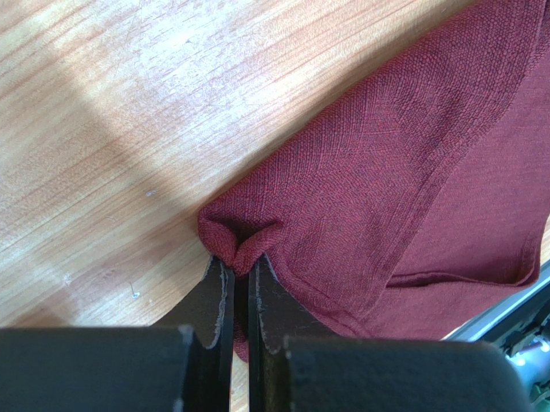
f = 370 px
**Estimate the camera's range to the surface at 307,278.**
I'd say 18.2 cm.

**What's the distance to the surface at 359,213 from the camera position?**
Around 17.3 cm.

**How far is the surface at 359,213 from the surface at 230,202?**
The distance is about 6.7 cm.

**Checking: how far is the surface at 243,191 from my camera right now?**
The surface at 243,191 sits about 13.5 cm away.

